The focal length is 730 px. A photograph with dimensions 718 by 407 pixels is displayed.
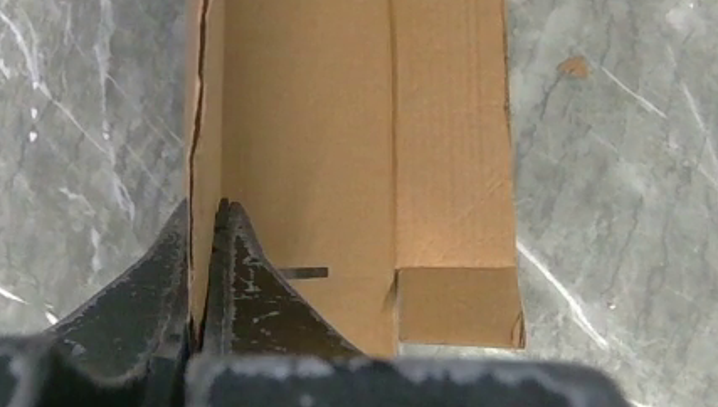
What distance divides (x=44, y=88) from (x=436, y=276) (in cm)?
19.2

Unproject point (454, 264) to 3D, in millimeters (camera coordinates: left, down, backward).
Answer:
(-36, 23, -301)

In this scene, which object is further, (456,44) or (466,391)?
(456,44)

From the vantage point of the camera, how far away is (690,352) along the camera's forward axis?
307 millimetres

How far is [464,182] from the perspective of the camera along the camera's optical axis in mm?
302

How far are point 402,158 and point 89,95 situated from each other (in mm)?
143

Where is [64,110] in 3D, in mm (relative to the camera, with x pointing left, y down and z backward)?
(134, -42, -314)

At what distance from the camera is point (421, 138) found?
0.993ft

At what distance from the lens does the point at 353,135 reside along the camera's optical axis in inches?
11.83

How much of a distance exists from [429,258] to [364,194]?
3.6 cm

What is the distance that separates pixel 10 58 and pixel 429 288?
214mm

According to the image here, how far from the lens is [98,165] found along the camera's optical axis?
0.31 meters

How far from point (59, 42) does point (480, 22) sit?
18.7 cm

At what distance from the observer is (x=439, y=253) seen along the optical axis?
0.30 metres

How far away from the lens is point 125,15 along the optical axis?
0.31 metres

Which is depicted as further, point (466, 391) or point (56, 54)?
point (56, 54)

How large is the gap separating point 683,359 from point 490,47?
0.14 meters

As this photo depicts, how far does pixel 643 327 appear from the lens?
1.008 feet

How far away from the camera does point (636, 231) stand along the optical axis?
1.010 feet

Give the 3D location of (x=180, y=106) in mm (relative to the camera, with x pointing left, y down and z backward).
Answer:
(79, -43, -313)

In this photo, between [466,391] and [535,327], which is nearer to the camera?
[466,391]
